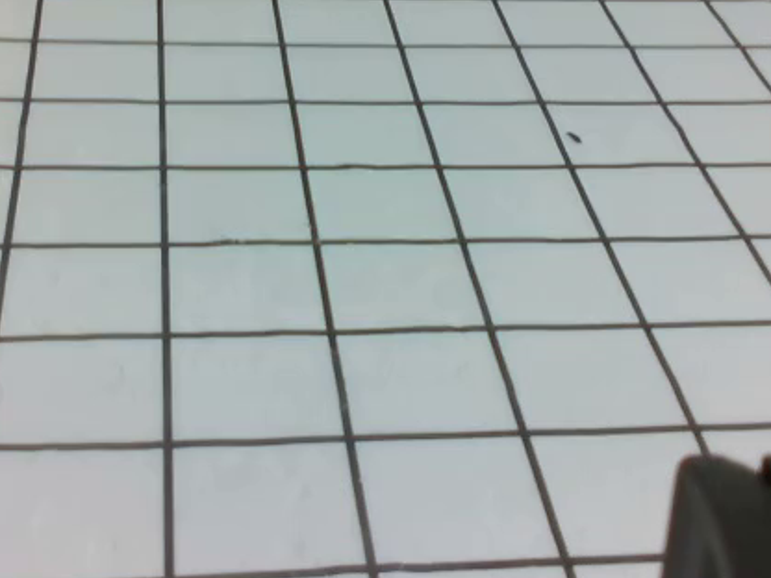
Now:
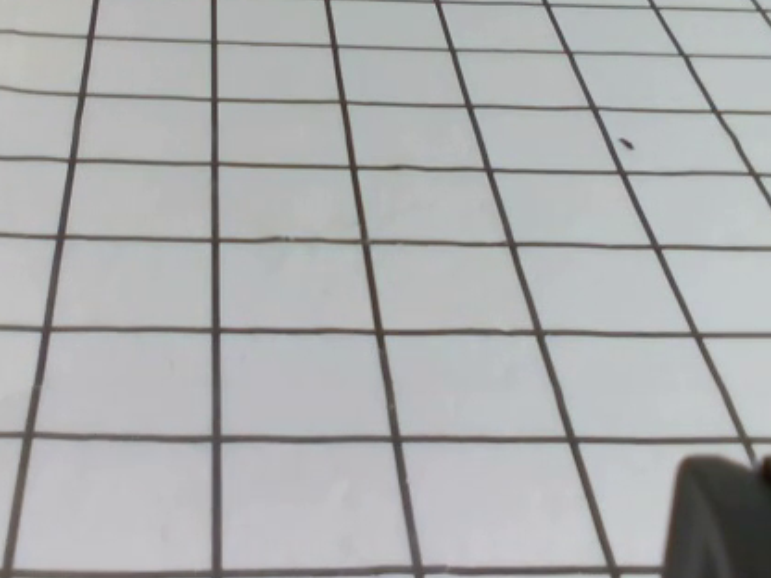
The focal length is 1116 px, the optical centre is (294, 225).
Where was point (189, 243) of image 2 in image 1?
[138, 249]
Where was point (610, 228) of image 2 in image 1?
[559, 222]
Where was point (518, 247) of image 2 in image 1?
[468, 243]
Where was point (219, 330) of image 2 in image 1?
[170, 335]
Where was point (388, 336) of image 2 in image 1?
[340, 336]
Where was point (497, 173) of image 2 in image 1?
[447, 170]
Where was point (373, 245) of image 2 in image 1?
[324, 245]
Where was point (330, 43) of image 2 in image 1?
[278, 42]
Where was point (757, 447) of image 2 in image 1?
[706, 434]
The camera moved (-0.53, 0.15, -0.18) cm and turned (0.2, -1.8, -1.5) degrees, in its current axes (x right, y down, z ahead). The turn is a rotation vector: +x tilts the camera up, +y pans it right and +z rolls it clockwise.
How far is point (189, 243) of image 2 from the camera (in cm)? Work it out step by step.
In image 1: (138, 249)
Lens distortion: small
With the camera's turn undone = (138, 249) rotated by (-0.2, 1.8, 1.5) degrees = (173, 249)
Parallax in x = 173 - 189 = -16 px
Pixels from centre = 173 - 294 = -121 px
Depth = (focal length × move right - pixels from centre × move ahead) / parallax = (1116 × (-0.53) - (-121) × (-0.18)) / (-16) = (-591.48 - 21.78) / (-16) = -613.26 / (-16) = 38.3 cm
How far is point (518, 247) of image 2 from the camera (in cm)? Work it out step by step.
In image 1: (468, 243)
Lens distortion: small
With the camera's turn undone = (468, 243) rotated by (-0.2, 1.8, 1.5) degrees = (504, 252)
Parallax in x = 504 - 518 = -14 px
Pixels from centre = 504 - 294 = 210 px
Depth = (focal length × move right - pixels from centre × move ahead) / parallax = (1116 × (-0.53) - 210 × (-0.18)) / (-14) = (-591.48 - (-37.8)) / (-14) = -553.68 / (-14) = 39.5 cm
